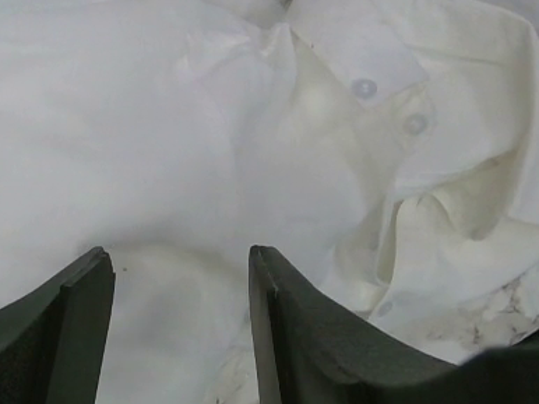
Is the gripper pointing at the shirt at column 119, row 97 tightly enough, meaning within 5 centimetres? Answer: Yes.
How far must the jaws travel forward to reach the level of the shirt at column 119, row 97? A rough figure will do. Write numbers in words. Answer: Seven centimetres.
